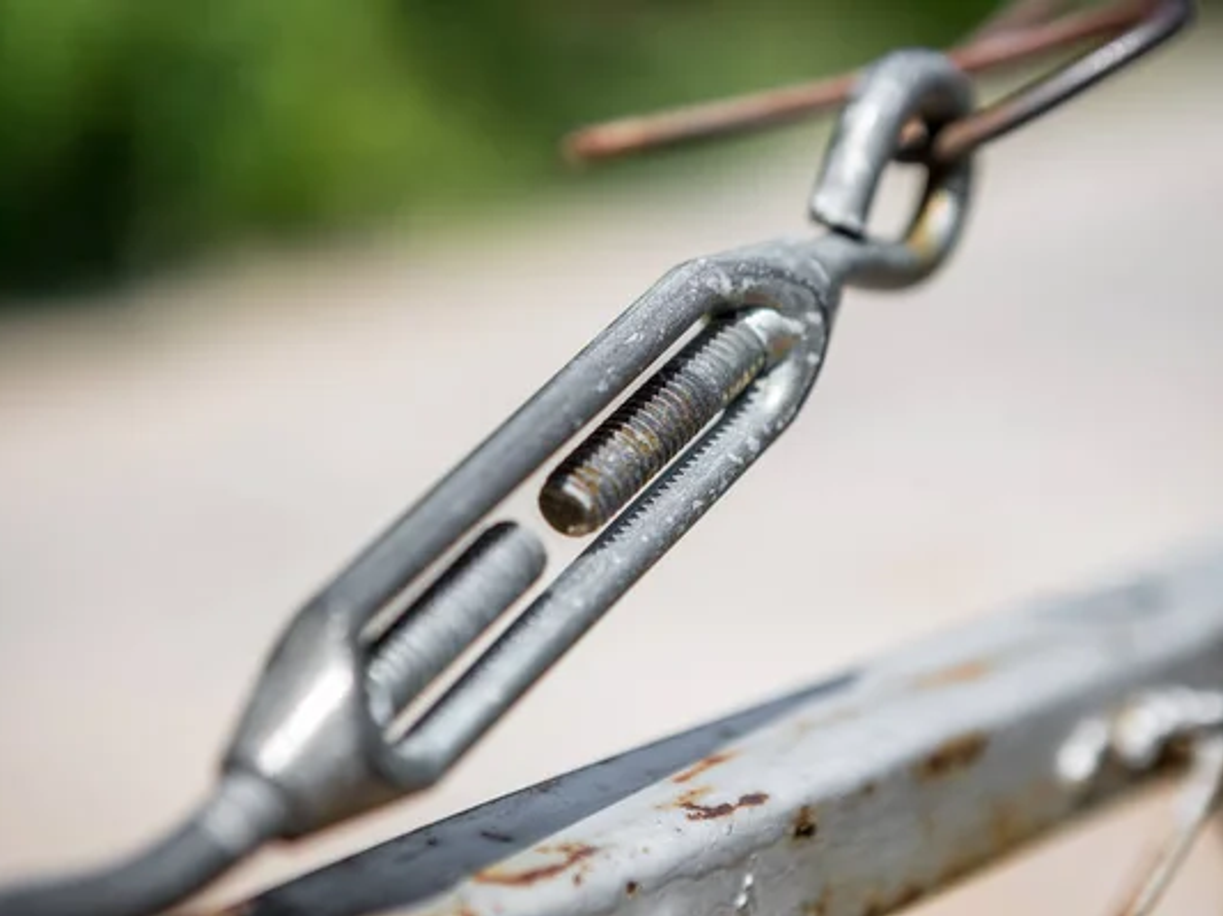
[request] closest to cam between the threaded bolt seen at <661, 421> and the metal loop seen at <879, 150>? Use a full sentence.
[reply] Out of the threaded bolt seen at <661, 421> and the metal loop seen at <879, 150>, closest to the camera is the threaded bolt.
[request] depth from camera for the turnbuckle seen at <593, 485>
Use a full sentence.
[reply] The camera's distance to the turnbuckle seen at <593, 485> comes out to 34.2 centimeters.
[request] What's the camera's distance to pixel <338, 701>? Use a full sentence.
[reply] The distance between the lens and pixel <338, 701> is 31.2 centimeters.
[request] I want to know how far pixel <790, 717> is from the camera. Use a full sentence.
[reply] Pixel <790, 717> appears at a camera distance of 42.2 centimeters.
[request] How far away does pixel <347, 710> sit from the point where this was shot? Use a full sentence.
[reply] Pixel <347, 710> sits 31.2 centimeters from the camera.
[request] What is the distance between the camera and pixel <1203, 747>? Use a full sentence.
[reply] The scene depth at pixel <1203, 747> is 47.2 centimeters.
